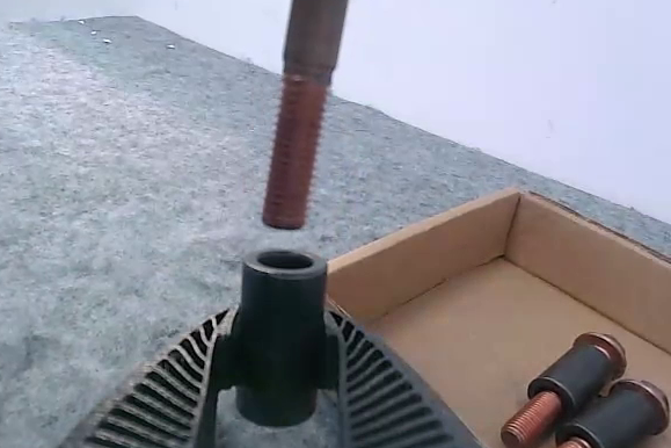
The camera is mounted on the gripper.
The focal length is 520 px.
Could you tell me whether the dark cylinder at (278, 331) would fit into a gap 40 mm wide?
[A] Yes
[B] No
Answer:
A
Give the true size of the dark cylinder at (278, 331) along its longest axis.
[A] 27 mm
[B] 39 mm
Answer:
B
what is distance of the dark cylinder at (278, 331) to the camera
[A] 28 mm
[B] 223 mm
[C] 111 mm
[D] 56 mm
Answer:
C
